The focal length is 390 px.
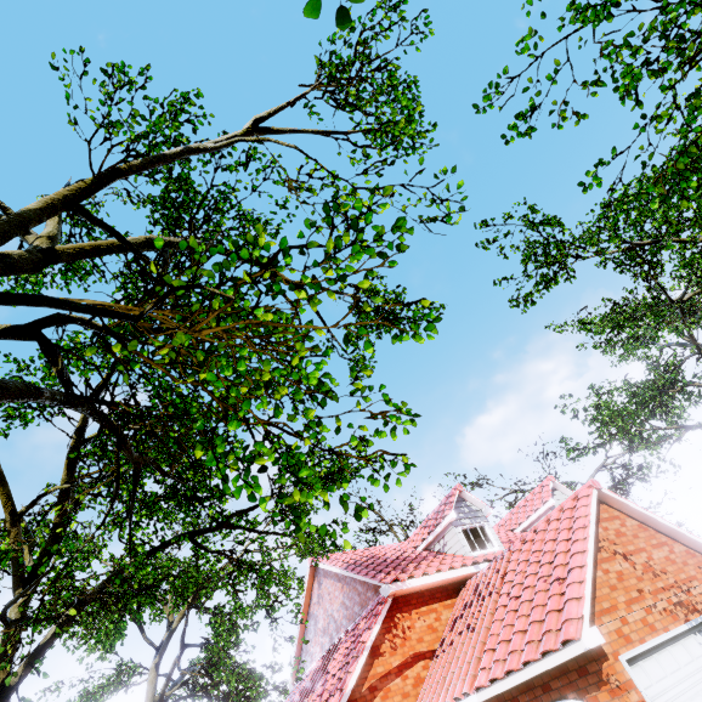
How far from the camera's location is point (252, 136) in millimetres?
8026

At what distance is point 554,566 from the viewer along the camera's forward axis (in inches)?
326

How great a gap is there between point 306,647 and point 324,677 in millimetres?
5518

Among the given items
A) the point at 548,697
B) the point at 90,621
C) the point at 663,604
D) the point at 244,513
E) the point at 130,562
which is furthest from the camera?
the point at 90,621

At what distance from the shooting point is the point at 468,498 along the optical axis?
16143mm

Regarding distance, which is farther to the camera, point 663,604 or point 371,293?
point 371,293

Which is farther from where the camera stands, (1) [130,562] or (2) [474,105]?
(1) [130,562]

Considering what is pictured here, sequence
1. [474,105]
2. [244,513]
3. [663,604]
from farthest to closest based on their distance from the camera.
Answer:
1. [244,513]
2. [663,604]
3. [474,105]

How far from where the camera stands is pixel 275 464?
4.79 meters

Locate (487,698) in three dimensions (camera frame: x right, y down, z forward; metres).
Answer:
(2.84, 7.23, 7.92)

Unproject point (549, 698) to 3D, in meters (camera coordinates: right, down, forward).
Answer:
(3.72, 6.52, 7.12)

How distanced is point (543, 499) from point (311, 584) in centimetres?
1135

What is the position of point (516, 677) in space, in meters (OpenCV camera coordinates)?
(3.14, 6.18, 7.21)

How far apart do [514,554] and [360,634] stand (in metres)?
5.07

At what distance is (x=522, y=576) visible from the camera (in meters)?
9.54

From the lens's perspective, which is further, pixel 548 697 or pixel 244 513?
pixel 244 513

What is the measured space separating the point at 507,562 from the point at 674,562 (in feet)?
12.9

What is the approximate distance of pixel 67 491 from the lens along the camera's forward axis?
11.5 metres

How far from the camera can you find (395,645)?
10990 mm

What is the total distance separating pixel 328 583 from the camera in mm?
15846

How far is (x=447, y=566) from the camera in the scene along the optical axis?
12784 mm

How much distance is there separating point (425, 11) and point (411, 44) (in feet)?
2.74

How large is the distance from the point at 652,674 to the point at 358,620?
895cm
